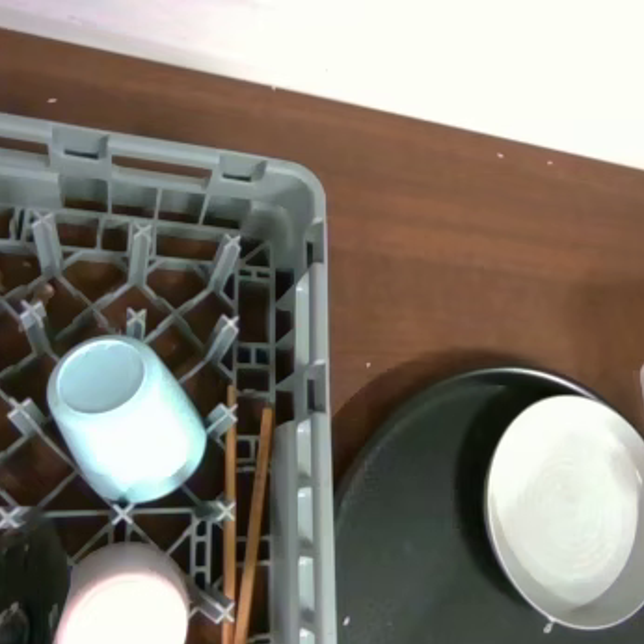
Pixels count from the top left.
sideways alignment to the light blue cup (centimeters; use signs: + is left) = +12.0
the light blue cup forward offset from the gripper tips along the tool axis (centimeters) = 18.3
